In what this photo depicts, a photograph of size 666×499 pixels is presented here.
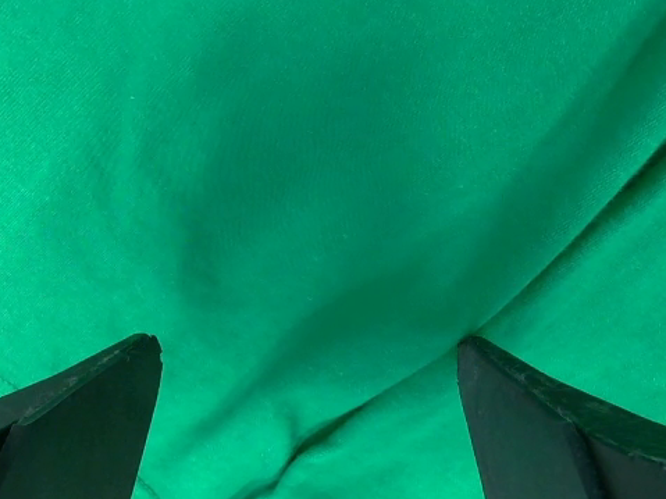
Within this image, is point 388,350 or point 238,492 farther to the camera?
point 238,492

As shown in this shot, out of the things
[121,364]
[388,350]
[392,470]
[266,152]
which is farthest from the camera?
[392,470]

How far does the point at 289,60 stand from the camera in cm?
13.0

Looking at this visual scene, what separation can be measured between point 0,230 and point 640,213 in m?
0.18

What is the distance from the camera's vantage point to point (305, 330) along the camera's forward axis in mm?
166

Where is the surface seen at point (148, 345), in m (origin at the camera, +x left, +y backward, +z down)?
(0.048, -0.138, 0.025)

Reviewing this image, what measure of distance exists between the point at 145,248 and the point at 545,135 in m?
0.11

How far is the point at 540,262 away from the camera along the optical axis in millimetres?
138

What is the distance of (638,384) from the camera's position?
6.36 inches

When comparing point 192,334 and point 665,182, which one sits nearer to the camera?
point 665,182

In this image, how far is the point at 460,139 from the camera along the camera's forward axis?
0.438 feet

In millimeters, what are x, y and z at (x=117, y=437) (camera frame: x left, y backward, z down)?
(48, -117, 42)

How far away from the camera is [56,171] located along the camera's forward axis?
0.15 meters

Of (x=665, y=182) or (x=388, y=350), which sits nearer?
(x=665, y=182)

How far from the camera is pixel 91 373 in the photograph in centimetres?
10.9

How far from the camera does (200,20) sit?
5.03 inches

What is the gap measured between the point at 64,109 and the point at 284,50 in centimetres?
6.1

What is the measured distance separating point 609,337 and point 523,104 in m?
0.07

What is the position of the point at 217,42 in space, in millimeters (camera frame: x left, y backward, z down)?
(27, -130, -48)

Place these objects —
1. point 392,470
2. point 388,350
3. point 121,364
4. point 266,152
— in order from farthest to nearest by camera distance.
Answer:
point 392,470, point 388,350, point 266,152, point 121,364

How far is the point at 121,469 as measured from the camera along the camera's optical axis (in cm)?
11.9

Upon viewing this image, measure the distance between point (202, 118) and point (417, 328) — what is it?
8.3 centimetres

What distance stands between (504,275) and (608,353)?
0.145 feet
